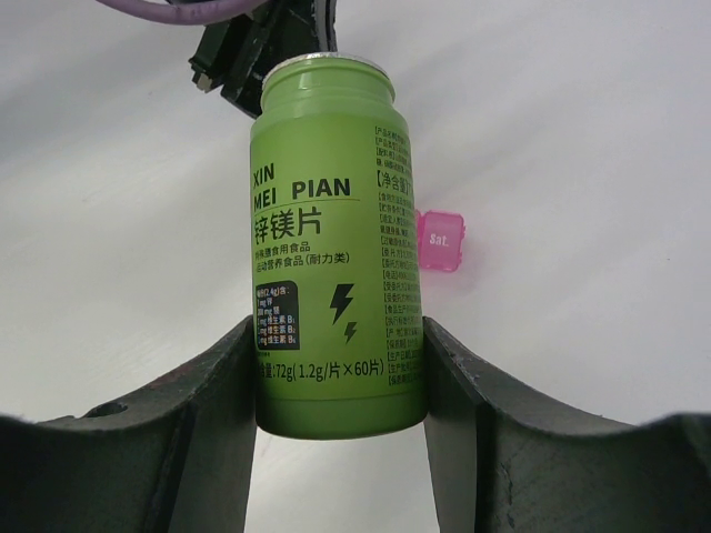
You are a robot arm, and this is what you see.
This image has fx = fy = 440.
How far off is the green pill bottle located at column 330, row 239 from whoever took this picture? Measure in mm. 109
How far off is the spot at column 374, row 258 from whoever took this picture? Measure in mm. 110
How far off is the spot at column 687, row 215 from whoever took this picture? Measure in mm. 311
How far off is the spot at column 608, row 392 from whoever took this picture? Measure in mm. 271
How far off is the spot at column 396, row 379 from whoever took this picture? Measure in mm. 108
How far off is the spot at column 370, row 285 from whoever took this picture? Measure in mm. 109
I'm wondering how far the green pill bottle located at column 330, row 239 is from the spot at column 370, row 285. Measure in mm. 15
